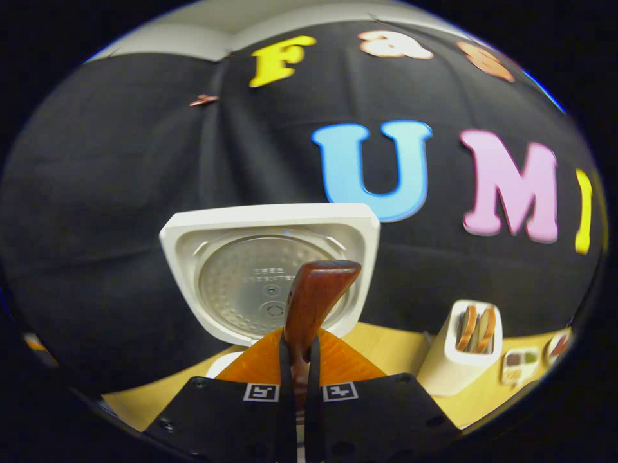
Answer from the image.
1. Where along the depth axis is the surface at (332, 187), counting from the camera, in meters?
Approx. 0.580 meters.
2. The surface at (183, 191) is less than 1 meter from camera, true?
Yes.
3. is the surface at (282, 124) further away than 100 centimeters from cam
No.
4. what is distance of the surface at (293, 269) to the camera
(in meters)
Approx. 0.218 meters.
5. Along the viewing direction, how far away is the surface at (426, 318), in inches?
Approx. 20.9 inches.
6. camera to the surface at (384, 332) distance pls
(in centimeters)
Approx. 49.8 centimeters.
